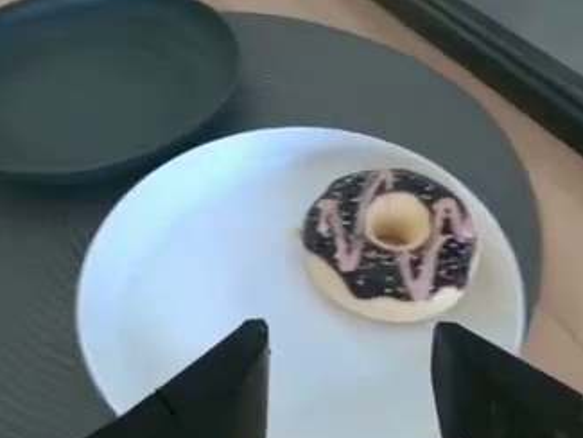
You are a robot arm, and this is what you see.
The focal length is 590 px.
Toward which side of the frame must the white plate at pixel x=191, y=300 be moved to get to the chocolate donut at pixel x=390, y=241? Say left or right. right
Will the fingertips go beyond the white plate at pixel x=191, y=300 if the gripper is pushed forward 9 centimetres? no
